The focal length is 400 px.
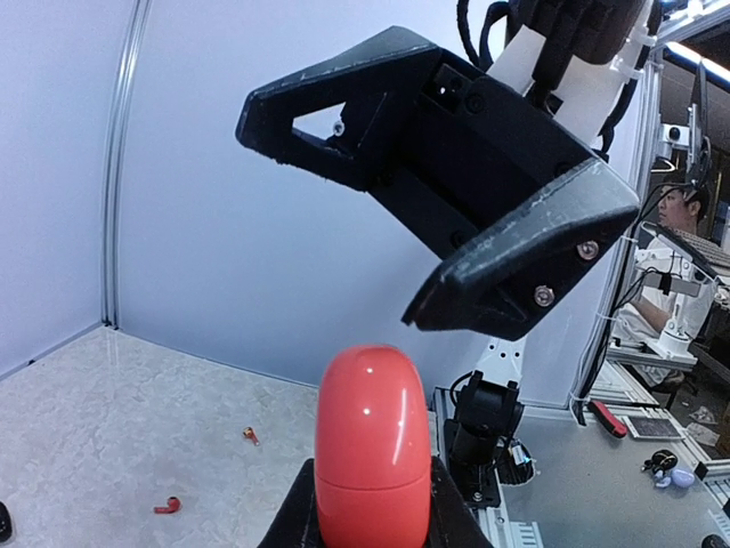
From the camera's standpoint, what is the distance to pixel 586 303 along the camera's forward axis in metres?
0.684

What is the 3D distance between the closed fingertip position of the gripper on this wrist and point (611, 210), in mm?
95

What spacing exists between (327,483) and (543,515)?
0.530m

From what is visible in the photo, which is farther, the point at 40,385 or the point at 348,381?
the point at 40,385

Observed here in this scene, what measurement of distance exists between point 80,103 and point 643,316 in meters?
1.702

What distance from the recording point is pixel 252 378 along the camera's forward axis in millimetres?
683

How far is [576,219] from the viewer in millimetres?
89

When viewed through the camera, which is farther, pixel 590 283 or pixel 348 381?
pixel 590 283

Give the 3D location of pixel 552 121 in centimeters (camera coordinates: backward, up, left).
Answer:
(-11.8, 5.1, -6.2)

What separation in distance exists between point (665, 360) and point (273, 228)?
1209mm

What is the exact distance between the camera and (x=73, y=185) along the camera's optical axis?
0.627m

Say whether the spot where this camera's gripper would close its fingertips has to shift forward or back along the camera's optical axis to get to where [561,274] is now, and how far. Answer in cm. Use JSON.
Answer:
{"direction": "forward", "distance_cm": 2.2}

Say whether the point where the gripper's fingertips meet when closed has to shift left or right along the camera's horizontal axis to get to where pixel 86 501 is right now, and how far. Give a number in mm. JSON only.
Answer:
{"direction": "left", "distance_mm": 319}

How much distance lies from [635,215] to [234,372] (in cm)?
69.5

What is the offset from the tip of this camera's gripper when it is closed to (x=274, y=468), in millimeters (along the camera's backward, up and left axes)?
(-381, -201, 121)

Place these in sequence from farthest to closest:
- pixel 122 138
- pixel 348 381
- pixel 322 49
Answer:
pixel 122 138 → pixel 322 49 → pixel 348 381

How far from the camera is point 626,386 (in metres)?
0.852

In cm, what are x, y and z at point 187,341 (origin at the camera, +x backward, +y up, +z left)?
(-80.2, -14.4, 38.4)

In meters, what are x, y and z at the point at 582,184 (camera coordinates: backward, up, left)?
(-0.097, 0.025, -0.059)

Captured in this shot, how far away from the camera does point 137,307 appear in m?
0.801

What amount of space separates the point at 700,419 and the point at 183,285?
3542 mm

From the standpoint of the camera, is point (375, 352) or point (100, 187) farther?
point (100, 187)

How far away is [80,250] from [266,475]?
23.47 inches

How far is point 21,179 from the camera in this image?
48.8cm

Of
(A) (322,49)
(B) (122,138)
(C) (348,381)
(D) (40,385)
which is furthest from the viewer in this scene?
(B) (122,138)

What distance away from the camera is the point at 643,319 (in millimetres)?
1182

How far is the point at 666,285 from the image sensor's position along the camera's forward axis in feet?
2.100
